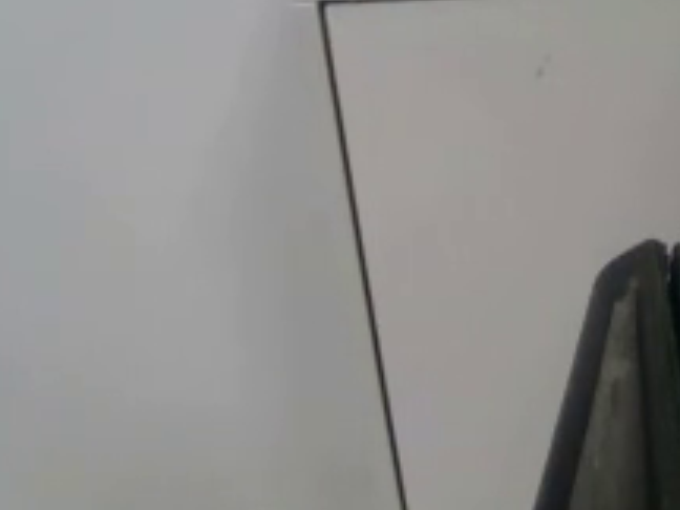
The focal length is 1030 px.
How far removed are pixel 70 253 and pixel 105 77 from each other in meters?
0.161

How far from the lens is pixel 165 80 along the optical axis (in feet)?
2.603

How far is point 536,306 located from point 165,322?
456 millimetres

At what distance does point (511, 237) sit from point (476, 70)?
0.093 meters

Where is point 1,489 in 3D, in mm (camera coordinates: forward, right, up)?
(1051, -310, -224)

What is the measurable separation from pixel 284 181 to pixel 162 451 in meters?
0.325

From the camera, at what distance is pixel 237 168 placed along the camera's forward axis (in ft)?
2.733

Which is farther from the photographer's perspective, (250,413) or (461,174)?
(250,413)

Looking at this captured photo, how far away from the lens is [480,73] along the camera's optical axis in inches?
18.40

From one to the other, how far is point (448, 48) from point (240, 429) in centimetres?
60.8

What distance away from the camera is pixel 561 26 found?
0.452 m

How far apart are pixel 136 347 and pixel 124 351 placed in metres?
0.011

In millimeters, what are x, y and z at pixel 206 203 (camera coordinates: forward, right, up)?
(851, -98, 39)

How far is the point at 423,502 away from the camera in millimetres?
639

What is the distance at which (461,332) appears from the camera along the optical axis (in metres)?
0.554

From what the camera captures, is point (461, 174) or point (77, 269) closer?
point (461, 174)

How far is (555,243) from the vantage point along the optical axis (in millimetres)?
519

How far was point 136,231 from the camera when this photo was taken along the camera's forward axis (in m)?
0.870

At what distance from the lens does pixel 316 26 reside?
1.481 feet

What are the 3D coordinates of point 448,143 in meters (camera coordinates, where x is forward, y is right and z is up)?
(0.488, 0.052, 0.052)
